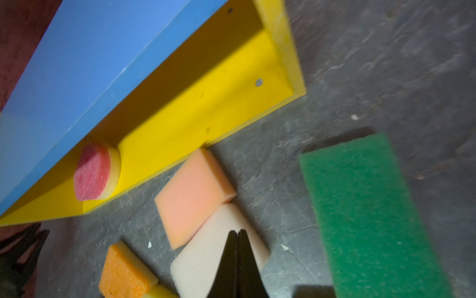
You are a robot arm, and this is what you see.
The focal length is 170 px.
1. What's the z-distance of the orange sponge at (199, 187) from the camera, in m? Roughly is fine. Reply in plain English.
Looking through the camera, the orange sponge at (199, 187) is about 0.20 meters away.
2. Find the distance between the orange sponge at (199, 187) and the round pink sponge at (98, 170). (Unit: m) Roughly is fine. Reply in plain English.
Measured point to point, the orange sponge at (199, 187) and the round pink sponge at (98, 170) are 0.23 meters apart.
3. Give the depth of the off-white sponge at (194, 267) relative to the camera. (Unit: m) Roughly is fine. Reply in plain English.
The off-white sponge at (194, 267) is at a depth of 0.19 meters.
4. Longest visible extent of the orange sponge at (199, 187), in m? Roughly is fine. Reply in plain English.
A ruler laid along the orange sponge at (199, 187) would read about 0.11 meters.
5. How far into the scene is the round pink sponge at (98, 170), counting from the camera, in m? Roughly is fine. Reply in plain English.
From the lens, the round pink sponge at (98, 170) is about 0.30 meters away.
